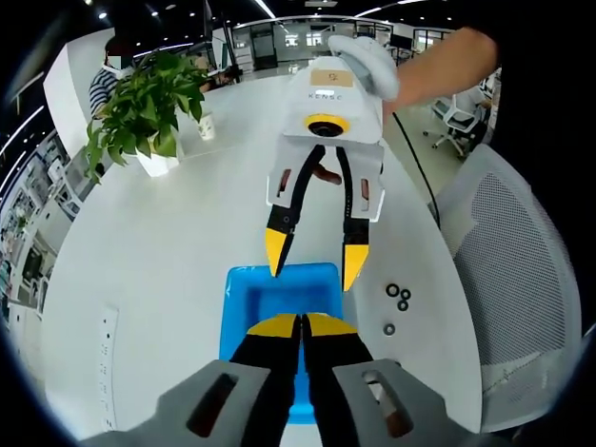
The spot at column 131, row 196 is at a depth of 429 millimetres.
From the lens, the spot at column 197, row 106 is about 418 millimetres away.
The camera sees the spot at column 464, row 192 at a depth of 250 millimetres.
